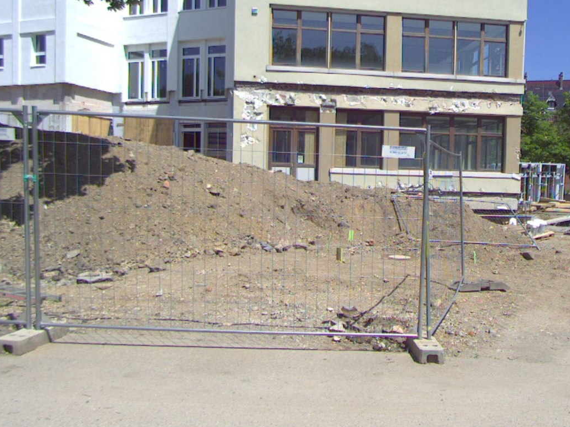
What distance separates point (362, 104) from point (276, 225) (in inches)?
498

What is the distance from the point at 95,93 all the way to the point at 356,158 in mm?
16702

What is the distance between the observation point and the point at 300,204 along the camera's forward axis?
547 inches

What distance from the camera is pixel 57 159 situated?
36.5 ft

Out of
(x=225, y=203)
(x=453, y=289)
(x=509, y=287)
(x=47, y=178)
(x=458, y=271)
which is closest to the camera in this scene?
(x=453, y=289)

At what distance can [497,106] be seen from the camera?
24.3 metres

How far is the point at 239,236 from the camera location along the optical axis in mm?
11152

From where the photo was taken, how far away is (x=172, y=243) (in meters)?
9.99

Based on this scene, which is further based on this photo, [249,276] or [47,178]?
[47,178]

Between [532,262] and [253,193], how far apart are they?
21.3 feet

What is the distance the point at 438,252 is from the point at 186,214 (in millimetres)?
5125

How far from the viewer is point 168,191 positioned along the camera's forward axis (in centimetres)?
1123

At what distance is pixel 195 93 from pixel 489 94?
15882 millimetres

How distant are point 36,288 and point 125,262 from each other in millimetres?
2298

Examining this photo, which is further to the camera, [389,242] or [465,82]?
[465,82]

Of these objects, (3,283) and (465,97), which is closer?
(3,283)

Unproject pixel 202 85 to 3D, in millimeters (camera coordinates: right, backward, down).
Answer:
(-4525, -30666, -6887)

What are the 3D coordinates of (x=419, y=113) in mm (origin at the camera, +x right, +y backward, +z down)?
(6203, -24498, -4431)

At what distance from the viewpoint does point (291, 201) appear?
13.9 m

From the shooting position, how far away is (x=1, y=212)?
9813 mm

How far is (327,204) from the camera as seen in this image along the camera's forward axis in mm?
13936

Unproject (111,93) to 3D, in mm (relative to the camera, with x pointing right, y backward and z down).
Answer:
(-10195, -33293, -6864)

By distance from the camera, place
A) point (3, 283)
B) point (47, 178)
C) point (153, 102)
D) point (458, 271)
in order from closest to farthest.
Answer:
point (3, 283)
point (458, 271)
point (47, 178)
point (153, 102)
